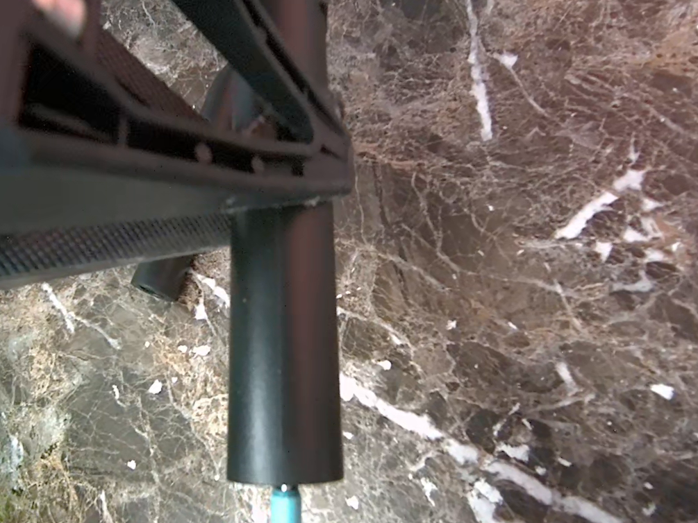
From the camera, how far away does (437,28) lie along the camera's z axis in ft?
0.865

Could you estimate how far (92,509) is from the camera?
206mm

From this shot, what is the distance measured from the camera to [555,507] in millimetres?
168

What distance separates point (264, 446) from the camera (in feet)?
0.286

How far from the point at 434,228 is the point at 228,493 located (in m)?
0.144

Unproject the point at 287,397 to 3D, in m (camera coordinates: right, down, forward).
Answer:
(-0.013, 0.025, 0.090)

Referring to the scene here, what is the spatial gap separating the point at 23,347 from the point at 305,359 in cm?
25.3

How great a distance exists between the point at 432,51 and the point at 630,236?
0.128 meters

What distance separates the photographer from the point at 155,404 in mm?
220

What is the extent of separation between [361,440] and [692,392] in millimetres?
114

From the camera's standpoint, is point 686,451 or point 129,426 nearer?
point 686,451

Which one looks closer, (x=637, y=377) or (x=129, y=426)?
(x=637, y=377)

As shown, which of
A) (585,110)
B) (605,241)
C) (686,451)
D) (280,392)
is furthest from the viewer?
(585,110)

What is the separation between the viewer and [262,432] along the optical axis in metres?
0.088

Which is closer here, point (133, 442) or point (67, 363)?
point (133, 442)

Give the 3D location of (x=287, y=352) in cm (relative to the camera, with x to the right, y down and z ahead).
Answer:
(-1.3, 1.7, 9.2)

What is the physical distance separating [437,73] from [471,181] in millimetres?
63

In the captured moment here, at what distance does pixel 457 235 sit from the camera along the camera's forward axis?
216 mm

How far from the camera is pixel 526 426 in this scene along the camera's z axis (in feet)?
0.591

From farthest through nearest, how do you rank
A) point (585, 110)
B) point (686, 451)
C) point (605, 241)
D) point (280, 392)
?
1. point (585, 110)
2. point (605, 241)
3. point (686, 451)
4. point (280, 392)

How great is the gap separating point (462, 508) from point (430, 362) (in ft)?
0.171

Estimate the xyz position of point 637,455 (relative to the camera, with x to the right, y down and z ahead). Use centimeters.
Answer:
(9.5, 6.2, 17.0)

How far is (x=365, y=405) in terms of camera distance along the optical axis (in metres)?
0.197
